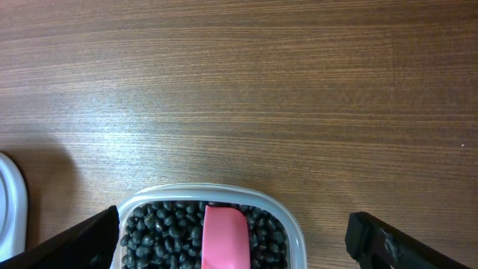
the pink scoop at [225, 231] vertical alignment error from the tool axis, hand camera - Down by 75 mm
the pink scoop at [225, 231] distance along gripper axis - 67 mm
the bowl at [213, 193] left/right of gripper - Left
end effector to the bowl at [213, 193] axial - 80 mm
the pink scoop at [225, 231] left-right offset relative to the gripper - Left by 9 mm
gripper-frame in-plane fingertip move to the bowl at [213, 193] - Left by 19 mm, then down by 49 mm
